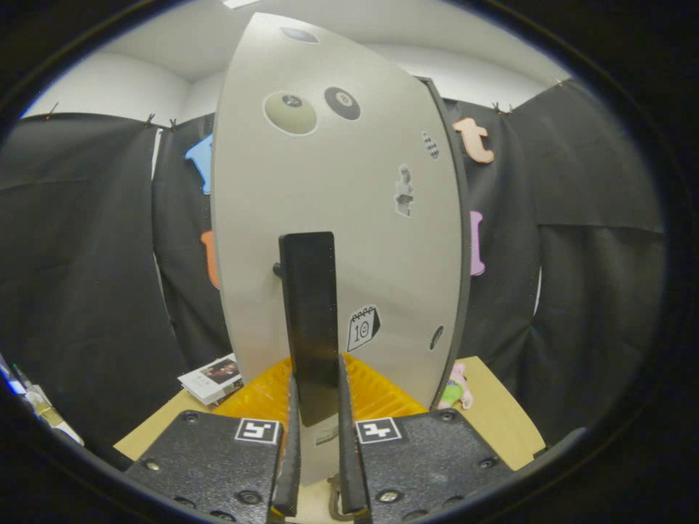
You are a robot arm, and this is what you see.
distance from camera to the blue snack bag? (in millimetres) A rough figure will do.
This image doesn't seem to have a blue snack bag in it.
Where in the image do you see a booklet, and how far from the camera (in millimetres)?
(212, 378), 537 millimeters
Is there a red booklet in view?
No
